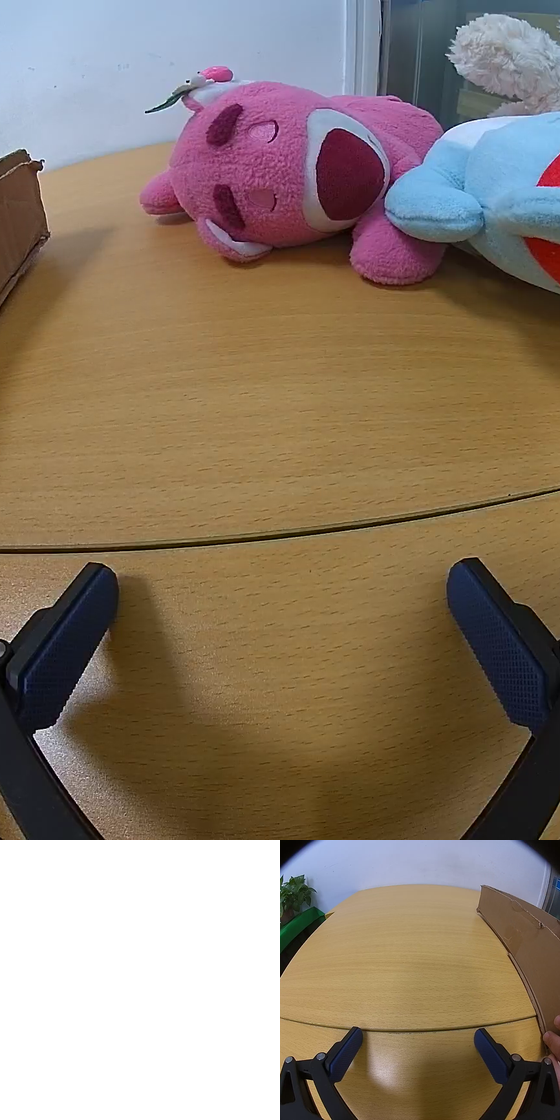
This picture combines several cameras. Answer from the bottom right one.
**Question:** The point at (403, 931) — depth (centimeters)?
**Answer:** Estimated at 22.0 cm.

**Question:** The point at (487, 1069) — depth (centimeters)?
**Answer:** Estimated at 8.5 cm.

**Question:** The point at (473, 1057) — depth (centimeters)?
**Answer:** Estimated at 9.5 cm.

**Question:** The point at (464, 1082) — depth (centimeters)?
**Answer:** Estimated at 8.0 cm.

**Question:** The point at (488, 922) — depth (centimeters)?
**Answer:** Estimated at 25.1 cm.

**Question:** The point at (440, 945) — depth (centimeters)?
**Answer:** Estimated at 19.5 cm.

